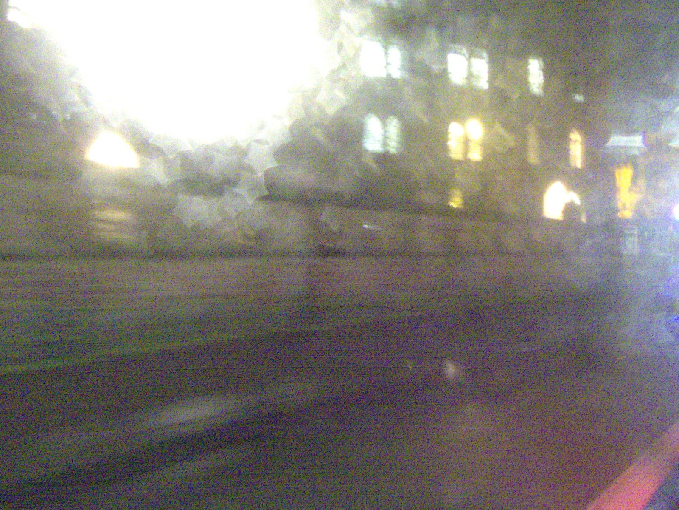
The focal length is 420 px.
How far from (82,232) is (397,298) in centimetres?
535

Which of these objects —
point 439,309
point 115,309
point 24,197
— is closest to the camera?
point 24,197

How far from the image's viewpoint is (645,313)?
993 cm

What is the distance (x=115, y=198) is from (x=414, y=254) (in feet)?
17.9

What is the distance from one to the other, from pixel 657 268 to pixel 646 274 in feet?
9.45

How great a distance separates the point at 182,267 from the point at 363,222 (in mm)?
3319

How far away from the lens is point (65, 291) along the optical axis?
499 centimetres

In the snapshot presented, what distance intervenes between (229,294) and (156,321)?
1.02 m

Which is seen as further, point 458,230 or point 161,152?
point 161,152

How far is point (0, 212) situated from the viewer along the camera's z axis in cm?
461

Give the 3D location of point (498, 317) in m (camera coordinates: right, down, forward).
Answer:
(3.15, 1.19, 8.20)

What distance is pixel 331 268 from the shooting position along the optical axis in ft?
23.9

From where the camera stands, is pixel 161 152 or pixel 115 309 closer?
pixel 115 309

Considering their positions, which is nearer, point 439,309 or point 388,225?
point 388,225

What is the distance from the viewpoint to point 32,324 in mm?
4707

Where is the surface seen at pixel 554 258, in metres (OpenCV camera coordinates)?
(6.50, 0.09, 12.47)

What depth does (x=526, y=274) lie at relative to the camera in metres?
11.3

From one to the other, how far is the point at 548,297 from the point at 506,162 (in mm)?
14092

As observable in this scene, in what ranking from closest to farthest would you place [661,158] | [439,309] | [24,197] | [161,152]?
[24,197] < [439,309] < [161,152] < [661,158]

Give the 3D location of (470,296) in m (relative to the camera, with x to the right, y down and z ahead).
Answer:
(3.07, 0.92, 9.74)

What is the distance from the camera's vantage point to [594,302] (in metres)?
10.8

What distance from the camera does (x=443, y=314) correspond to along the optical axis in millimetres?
8543

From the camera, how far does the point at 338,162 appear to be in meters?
20.9
